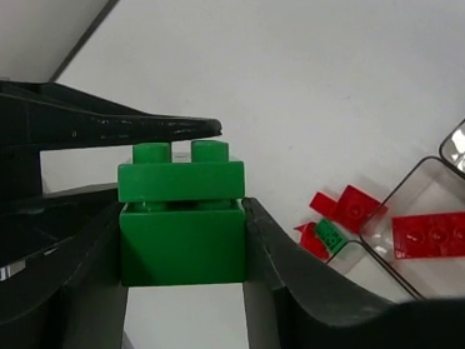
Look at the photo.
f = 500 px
if the fingers only open to 0.01 meters, is the small dark green lego at <181, 220> too wide for them?
Answer: yes
To get the green brick at <161, 179> to the horizontal middle of the wrist-camera image, which way does it need to be moved sideways?
Answer: right
